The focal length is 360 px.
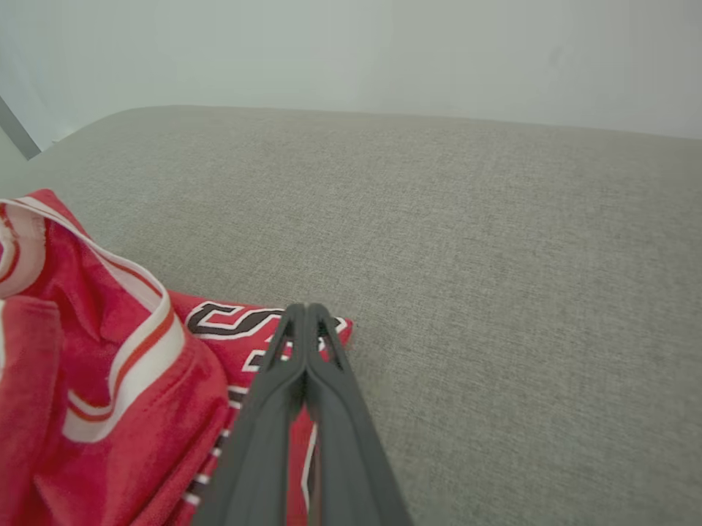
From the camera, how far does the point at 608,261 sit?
0.190 metres

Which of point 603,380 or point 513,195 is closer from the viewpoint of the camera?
point 603,380

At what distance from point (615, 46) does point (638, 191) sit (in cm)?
31.3

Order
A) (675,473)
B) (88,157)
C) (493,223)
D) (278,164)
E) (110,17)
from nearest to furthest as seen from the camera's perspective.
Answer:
(675,473) < (493,223) < (278,164) < (88,157) < (110,17)

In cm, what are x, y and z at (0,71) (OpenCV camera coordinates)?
(-98.0, -54.7, 90.5)

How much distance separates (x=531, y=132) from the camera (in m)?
0.296

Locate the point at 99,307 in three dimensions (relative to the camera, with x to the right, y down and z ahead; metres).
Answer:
(-0.122, 0.021, 0.160)

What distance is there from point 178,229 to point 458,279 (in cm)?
18.9

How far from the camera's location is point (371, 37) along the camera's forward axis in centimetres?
52.7

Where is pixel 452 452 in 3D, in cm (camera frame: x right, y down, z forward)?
(3.8, 7.1, 13.4)

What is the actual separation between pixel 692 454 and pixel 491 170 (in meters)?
0.186

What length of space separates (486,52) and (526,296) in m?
0.428

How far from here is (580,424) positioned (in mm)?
137

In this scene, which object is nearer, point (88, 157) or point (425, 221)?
point (425, 221)

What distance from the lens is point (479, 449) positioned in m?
0.134

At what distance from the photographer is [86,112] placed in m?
0.878

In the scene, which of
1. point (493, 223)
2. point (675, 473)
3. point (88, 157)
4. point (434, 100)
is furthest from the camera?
point (434, 100)

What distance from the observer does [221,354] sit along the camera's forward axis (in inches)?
5.54

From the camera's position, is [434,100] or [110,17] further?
[110,17]

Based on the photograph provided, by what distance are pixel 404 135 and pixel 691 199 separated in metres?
0.192

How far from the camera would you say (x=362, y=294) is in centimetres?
18.9

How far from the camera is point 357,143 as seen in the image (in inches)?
12.34

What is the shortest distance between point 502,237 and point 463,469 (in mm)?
126
